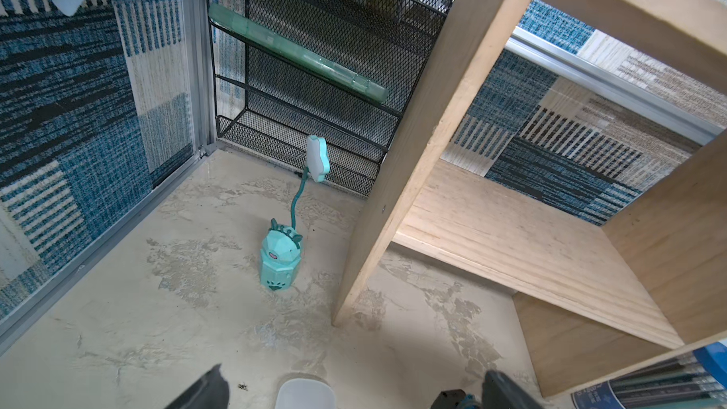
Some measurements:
The forward offset of the teal animal-shaped lamp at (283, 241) from the gripper's fingertips along the tool axis is 270 mm.
The arm's lateral step to align the jaws with the teal animal-shaped lamp is 104 mm to the left.
